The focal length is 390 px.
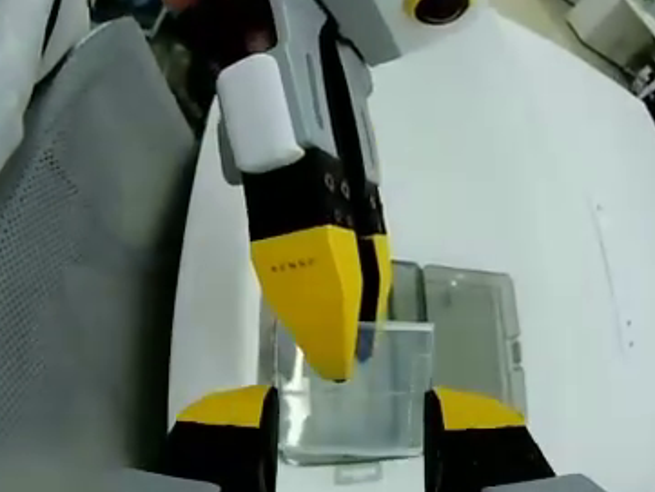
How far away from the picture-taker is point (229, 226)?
0.326 m

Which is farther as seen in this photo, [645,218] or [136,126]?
[645,218]

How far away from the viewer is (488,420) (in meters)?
0.083

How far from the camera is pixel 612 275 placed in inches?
18.39

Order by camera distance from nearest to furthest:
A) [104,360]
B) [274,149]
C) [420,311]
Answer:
1. [274,149]
2. [104,360]
3. [420,311]

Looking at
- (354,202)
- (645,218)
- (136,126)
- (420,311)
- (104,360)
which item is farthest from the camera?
(645,218)

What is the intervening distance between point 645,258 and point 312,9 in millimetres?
715

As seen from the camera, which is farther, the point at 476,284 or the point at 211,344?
the point at 476,284

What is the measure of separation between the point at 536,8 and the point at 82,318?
157.00 inches

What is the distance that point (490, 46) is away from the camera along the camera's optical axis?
0.597 metres

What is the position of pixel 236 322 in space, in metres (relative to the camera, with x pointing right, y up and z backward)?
(-0.073, -0.061, -0.298)

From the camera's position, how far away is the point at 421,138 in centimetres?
43.7

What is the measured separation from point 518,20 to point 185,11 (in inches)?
125.94

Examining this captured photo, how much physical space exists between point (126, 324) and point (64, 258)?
78 millimetres

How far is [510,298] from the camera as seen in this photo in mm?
350

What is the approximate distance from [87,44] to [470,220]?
0.402m

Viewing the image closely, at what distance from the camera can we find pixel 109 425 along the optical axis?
0.220 meters

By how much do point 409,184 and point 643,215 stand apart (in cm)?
56.2

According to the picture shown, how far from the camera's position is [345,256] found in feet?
0.381

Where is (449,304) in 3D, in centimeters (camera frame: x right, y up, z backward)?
(10.8, -5.3, -33.1)

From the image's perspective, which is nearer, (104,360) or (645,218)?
(104,360)

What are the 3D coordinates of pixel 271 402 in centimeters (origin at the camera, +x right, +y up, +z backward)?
(-1.6, -4.4, -10.2)

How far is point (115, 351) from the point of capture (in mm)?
247
